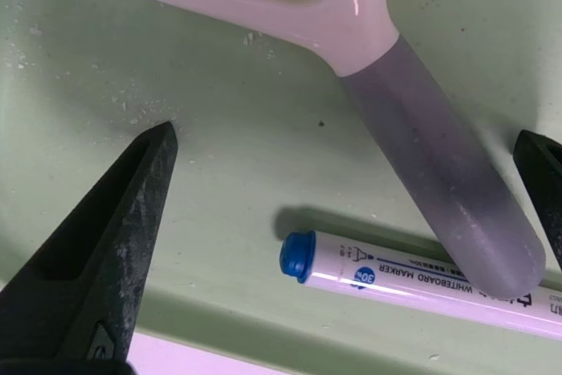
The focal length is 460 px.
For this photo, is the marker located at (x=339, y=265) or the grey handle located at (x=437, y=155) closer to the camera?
grey handle

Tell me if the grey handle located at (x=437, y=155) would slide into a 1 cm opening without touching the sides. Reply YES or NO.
NO

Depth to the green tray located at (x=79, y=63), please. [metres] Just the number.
0.115

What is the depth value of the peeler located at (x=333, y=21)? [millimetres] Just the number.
97

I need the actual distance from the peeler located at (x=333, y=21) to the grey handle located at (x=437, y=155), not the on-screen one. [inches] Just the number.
1.6

